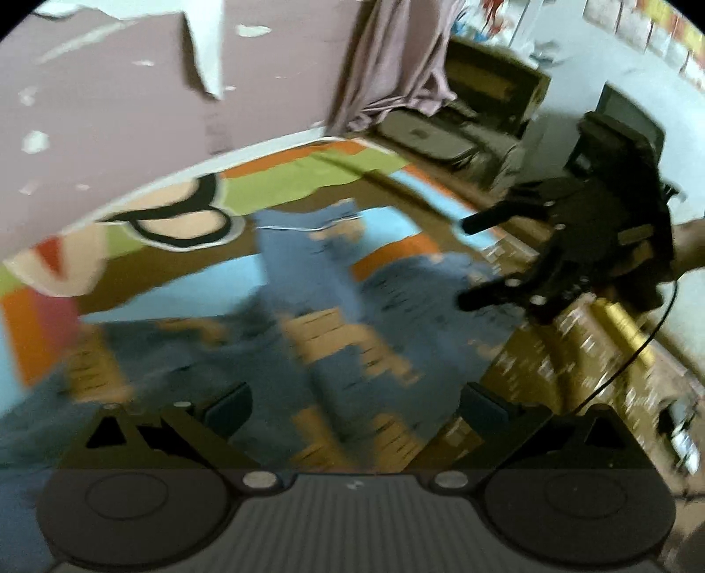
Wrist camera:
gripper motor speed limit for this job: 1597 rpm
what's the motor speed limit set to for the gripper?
1597 rpm
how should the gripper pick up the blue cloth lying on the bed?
pinch a fold and lift gently
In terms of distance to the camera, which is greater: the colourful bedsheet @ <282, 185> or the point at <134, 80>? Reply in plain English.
Of the colourful bedsheet @ <282, 185> and the point at <134, 80>, the more distant from the viewpoint is the colourful bedsheet @ <282, 185>.
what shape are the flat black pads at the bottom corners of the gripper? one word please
round
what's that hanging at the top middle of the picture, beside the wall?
it's a pinkish mauve curtain.
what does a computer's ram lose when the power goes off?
everything stored in it
